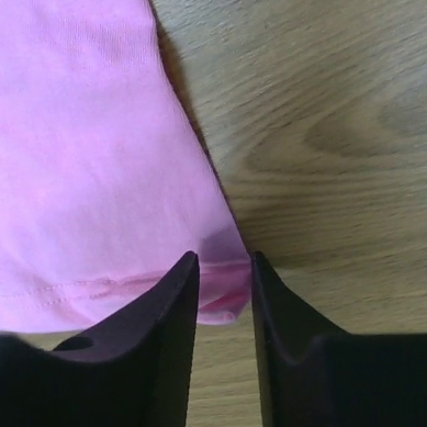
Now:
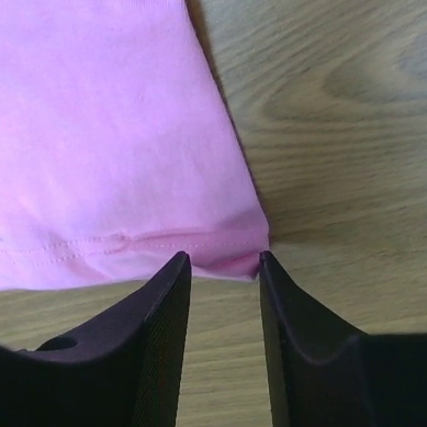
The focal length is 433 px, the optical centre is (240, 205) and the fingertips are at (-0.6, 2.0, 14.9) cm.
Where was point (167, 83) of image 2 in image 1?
[147, 135]
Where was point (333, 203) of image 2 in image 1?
[318, 251]
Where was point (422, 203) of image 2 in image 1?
[407, 252]
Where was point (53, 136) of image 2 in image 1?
[33, 185]
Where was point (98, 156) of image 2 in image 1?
[80, 203]
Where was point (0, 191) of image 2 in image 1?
out of view
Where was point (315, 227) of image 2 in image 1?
[301, 274]
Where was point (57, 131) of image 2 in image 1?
[37, 179]
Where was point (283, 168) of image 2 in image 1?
[267, 218]
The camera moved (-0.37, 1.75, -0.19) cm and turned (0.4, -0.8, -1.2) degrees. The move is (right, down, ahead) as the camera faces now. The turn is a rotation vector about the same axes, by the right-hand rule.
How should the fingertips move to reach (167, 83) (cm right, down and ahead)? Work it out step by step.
In image 1: (147, 135)
Lens distortion: small
Without the rotation = (147, 135) rotated by (-0.4, 0.8, 1.2) degrees = (155, 136)
Parallax in y = 136 - 83 = 53 px
Pixels from centre = 136 - 205 = -69 px
Depth = (focal length * move down - pixels from centre * move ahead) / parallax = (433 * 1.75 - (-69) * (-0.19)) / 53 = (757.75 - 13.11) / 53 = 744.64 / 53 = 14.0 cm
Right of the camera = (x - centre x) * depth / focal length = (167 - 240) * 14.0 / 433 = -2.4 cm
Down from the camera = (y - centre y) * depth / focal length = (83 - 205) * 14.0 / 433 = -3.9 cm
From the fingertips = (right, down, depth) - fingertips = (-2.4, -3.9, 14.0) - (-0.6, 2.0, 14.9) = (-1.8, -5.9, -0.9) cm
Would the fingertips close on that exact spot? no
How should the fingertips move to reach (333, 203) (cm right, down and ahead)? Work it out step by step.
In image 1: (318, 251)
Lens distortion: small
Without the rotation = (318, 251) rotated by (-0.4, 0.8, 1.2) degrees = (323, 256)
Parallax in y = 256 - 203 = 53 px
Pixels from centre = 256 - 205 = 51 px
Depth = (focal length * move down - pixels from centre * move ahead) / parallax = (433 * 1.75 - 51 * (-0.19)) / 53 = (757.75 - (-9.69)) / 53 = 767.44 / 53 = 14.5 cm
Right of the camera = (x - centre x) * depth / focal length = (333 - 240) * 14.5 / 433 = 3.1 cm
Down from the camera = (y - centre y) * depth / focal length = (203 - 205) * 14.5 / 433 = -0.1 cm
From the fingertips = (right, down, depth) - fingertips = (3.1, -0.1, 14.5) - (-0.6, 2.0, 14.9) = (3.7, -2.1, -0.4) cm
Would the fingertips close on that exact spot? maybe
